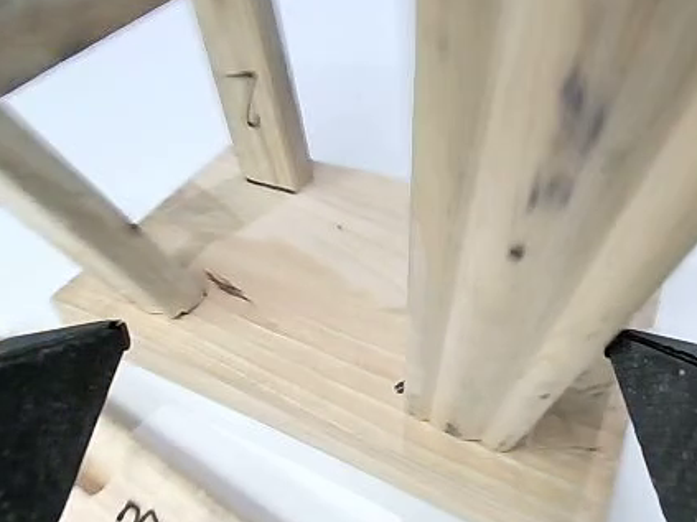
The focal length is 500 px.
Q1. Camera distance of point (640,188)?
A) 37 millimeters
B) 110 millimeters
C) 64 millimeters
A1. C) 64 millimeters

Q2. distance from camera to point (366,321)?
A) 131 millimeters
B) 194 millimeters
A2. B) 194 millimeters

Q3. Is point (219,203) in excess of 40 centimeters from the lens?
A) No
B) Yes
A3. A) No

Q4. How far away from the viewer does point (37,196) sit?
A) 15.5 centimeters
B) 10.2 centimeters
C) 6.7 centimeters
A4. A) 15.5 centimeters

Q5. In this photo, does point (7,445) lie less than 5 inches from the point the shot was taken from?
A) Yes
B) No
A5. A) Yes

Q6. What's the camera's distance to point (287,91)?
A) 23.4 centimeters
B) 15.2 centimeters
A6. A) 23.4 centimeters

